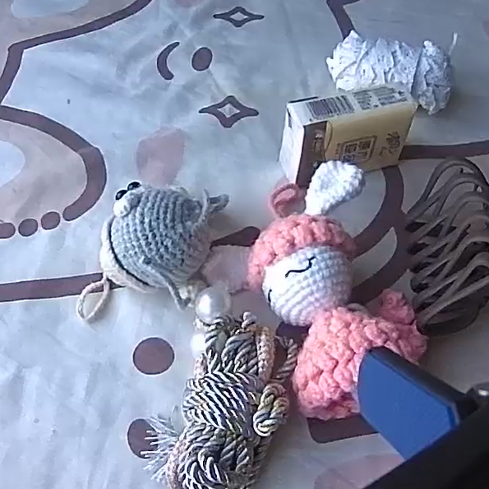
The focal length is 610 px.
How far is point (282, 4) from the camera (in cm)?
45.7
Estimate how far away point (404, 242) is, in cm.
33.8
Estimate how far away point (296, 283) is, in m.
0.283
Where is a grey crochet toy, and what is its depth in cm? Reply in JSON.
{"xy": [154, 234], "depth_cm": 29.7}
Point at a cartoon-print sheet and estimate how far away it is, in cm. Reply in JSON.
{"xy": [44, 67], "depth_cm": 43.6}
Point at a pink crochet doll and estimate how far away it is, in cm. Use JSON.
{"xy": [301, 260], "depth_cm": 28.4}
